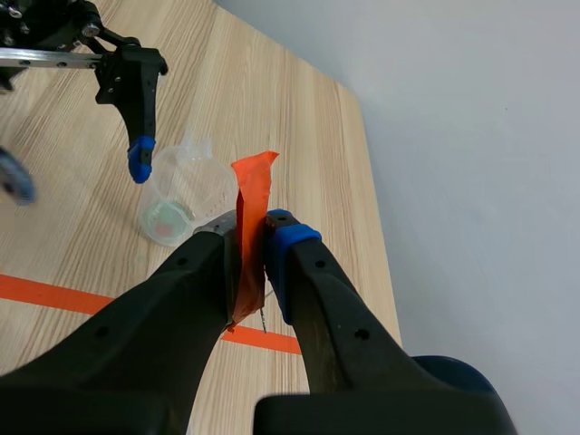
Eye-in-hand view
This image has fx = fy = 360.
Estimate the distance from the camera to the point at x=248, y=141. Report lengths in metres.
around 0.581 meters
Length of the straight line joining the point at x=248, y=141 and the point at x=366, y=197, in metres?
around 0.266 meters
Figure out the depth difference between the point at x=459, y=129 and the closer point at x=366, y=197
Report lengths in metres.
around 0.118 meters
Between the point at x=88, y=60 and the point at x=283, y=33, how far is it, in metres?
around 0.754 meters
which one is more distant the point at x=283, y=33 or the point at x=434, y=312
the point at x=434, y=312
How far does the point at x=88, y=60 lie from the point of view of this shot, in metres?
around 0.241 meters
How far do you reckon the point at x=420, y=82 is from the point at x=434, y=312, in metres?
around 0.706 meters
